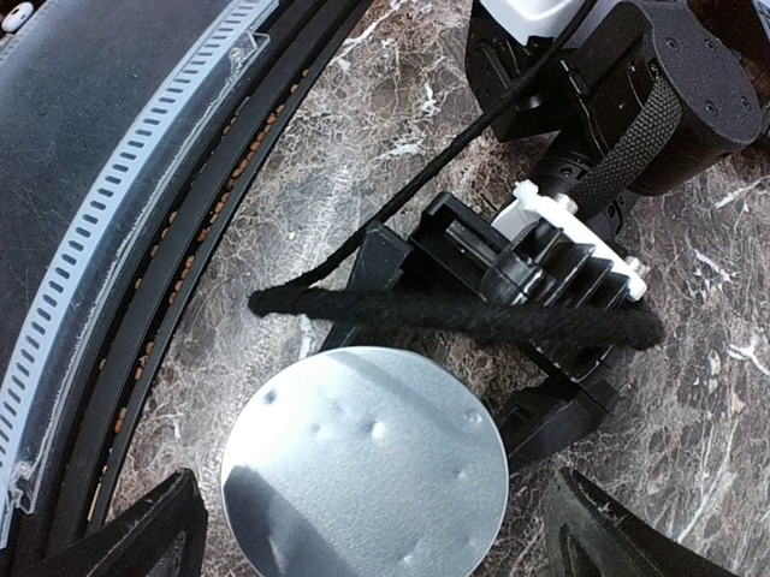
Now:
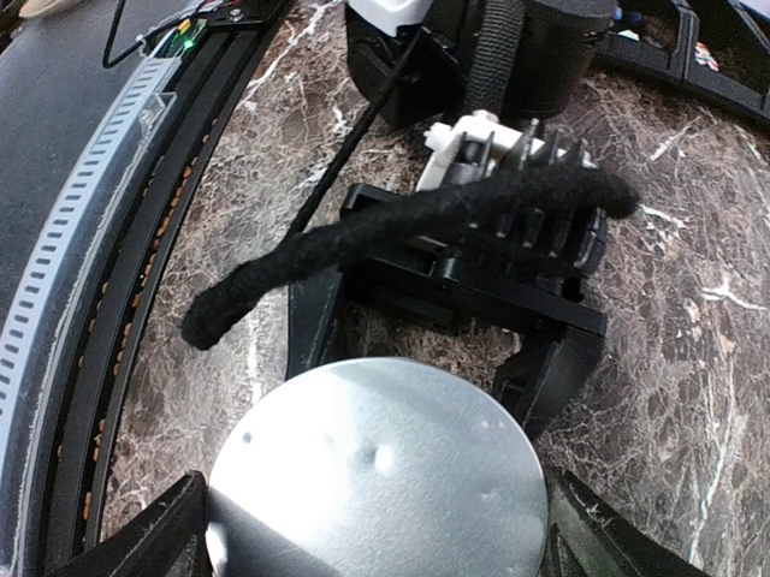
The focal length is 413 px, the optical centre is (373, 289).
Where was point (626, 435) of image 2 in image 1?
[624, 462]
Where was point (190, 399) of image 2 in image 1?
[240, 340]
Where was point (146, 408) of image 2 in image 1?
[196, 340]
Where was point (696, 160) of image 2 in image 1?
[757, 217]
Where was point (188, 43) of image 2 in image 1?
out of view
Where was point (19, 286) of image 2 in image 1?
[85, 200]
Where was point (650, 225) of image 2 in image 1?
[698, 271]
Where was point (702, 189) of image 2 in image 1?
[755, 248]
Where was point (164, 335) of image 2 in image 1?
[225, 275]
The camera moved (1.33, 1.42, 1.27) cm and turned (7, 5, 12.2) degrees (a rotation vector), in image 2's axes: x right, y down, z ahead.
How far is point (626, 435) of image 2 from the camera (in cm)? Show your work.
Match in image 1: (624, 462)
Lens distortion: too large to triangulate
Depth by eye: about 18.3 cm
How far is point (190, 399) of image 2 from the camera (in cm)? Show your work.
Match in image 1: (240, 340)
Lens distortion: too large to triangulate
Depth by eye: about 19.6 cm
